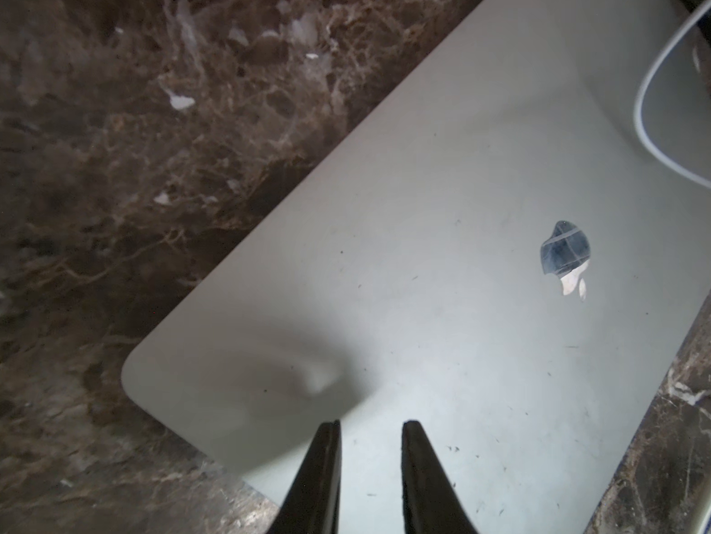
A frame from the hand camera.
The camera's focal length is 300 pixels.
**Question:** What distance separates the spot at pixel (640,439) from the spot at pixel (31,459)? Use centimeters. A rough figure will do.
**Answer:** Looks like 30 centimeters.

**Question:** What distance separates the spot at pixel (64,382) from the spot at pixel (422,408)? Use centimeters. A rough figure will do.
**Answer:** Looks like 12 centimeters.

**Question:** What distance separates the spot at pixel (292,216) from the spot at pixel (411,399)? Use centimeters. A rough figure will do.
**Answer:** Looks like 8 centimeters.

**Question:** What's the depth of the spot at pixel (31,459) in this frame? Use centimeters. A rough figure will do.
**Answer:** Close to 10 centimeters.

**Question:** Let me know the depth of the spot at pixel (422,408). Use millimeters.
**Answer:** About 120 millimeters.

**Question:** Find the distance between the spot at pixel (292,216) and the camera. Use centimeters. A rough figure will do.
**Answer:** It's roughly 11 centimeters from the lens.

